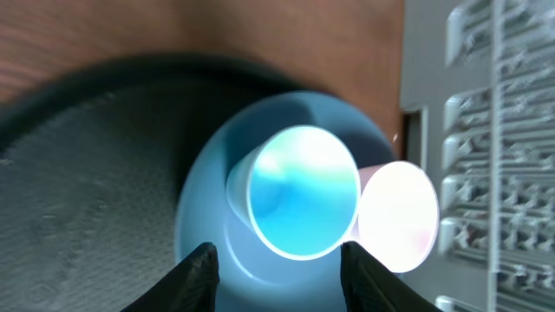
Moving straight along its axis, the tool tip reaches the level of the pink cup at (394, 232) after 0.083 metres.
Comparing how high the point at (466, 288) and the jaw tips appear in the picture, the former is lower.
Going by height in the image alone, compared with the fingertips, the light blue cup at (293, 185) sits higher.
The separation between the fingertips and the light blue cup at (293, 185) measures 0.142 metres.
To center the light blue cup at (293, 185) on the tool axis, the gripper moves 0.012 metres to the right and 0.054 metres down.
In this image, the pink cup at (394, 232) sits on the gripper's right.
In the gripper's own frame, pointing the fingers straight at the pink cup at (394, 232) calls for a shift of 0.081 metres to the right and 0.063 metres down.
